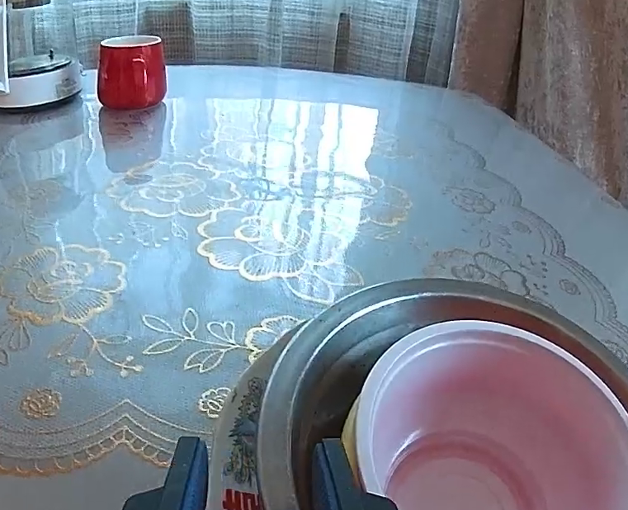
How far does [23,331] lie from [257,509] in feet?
0.688

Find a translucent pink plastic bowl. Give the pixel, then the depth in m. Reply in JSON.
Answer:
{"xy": [501, 452], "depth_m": 0.180}

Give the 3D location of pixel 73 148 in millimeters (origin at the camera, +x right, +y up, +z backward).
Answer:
(-247, 118, -482)

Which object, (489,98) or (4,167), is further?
(489,98)

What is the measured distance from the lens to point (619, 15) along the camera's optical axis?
2.714 feet

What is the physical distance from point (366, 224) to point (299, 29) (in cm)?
79.9

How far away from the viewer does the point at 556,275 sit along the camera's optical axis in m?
0.402

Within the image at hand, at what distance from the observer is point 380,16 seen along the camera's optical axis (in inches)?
42.32

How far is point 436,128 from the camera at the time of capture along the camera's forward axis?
0.678 meters

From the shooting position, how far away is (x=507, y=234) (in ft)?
1.463

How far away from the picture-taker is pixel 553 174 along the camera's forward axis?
2.036ft

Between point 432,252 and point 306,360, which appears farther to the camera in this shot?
point 432,252

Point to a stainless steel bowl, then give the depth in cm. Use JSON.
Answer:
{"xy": [328, 353], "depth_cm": 17.0}

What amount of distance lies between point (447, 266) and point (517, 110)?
32.37 inches

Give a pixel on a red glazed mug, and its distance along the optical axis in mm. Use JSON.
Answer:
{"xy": [131, 70], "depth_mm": 555}

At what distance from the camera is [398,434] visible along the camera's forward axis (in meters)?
0.168

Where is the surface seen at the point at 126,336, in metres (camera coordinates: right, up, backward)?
(-0.106, -0.045, -0.271)

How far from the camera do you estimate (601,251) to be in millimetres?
460

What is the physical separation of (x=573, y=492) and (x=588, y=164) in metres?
0.977

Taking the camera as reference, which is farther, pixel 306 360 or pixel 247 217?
pixel 247 217
